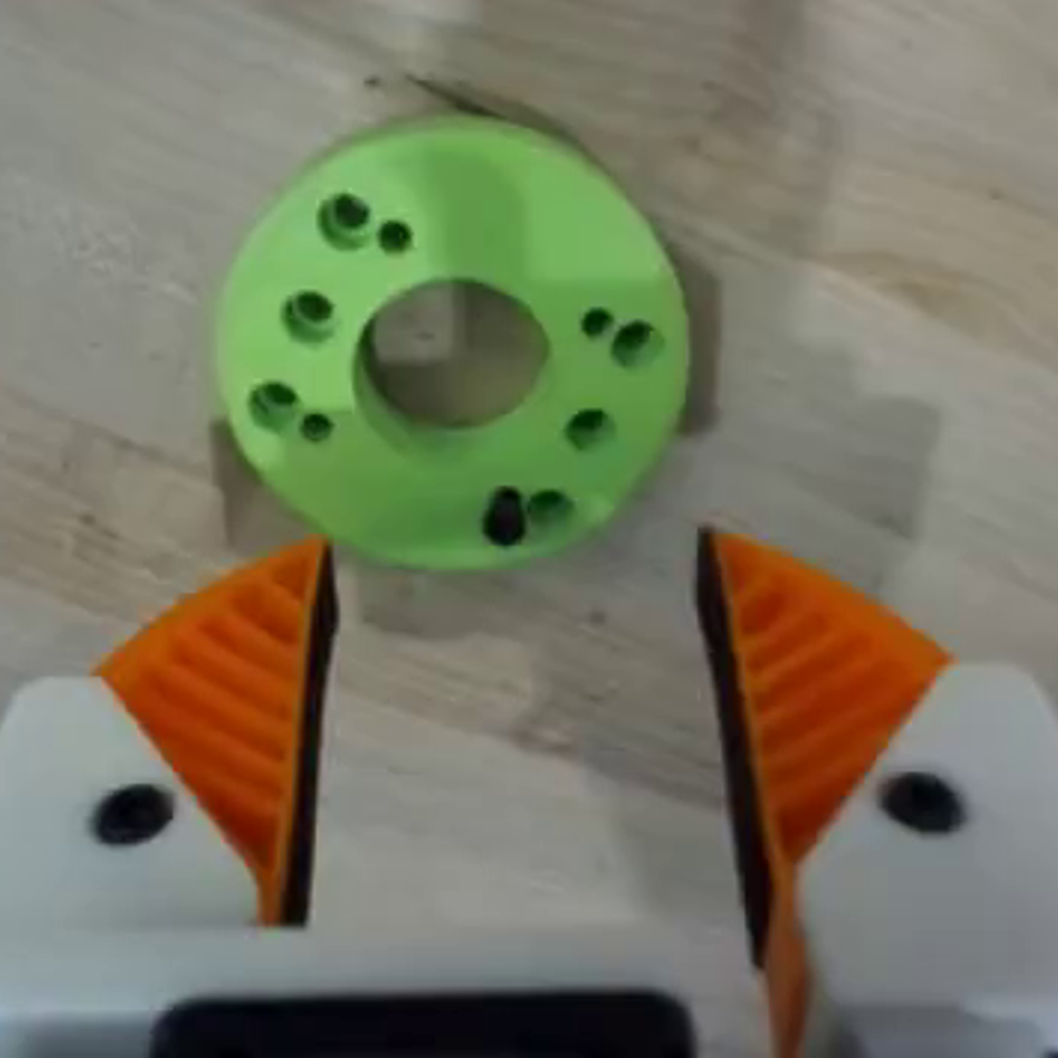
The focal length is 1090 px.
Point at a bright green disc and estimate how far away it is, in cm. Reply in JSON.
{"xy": [454, 198], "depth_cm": 18.8}
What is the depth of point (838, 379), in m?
0.228
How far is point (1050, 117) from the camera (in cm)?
20.5
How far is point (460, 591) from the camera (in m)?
0.250
